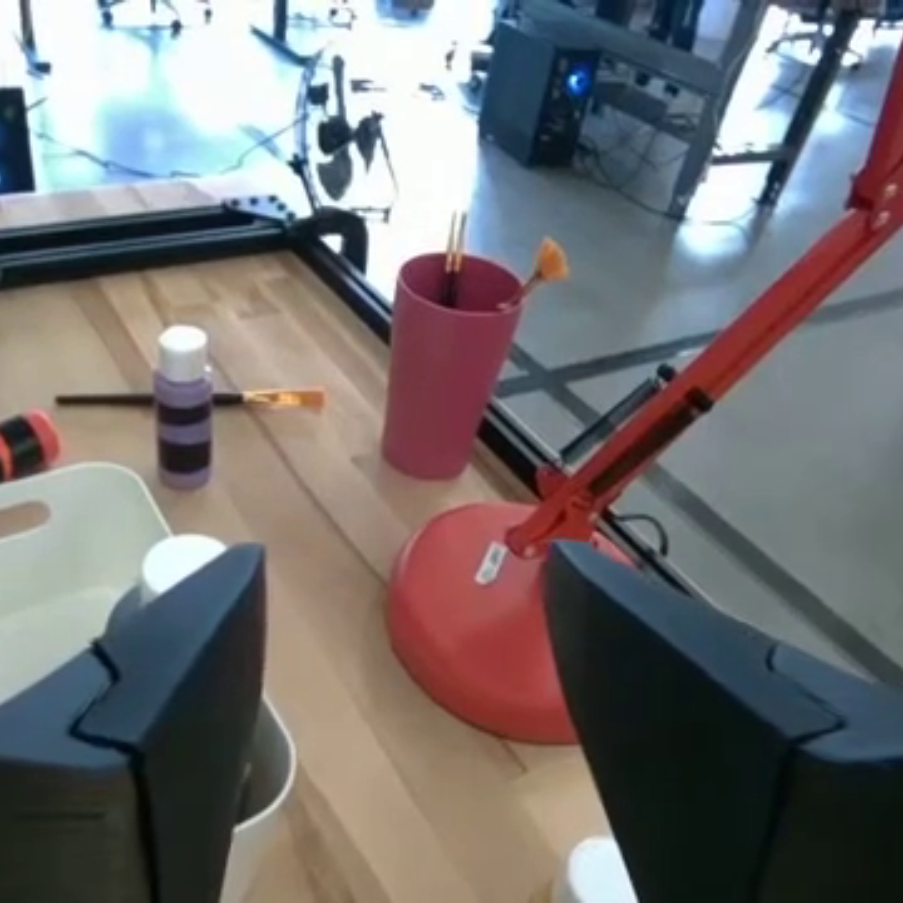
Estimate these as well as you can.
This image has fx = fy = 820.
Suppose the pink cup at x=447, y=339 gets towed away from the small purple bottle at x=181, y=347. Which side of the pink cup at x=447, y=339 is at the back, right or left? Left
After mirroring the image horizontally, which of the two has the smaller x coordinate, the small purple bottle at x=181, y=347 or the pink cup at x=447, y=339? The pink cup
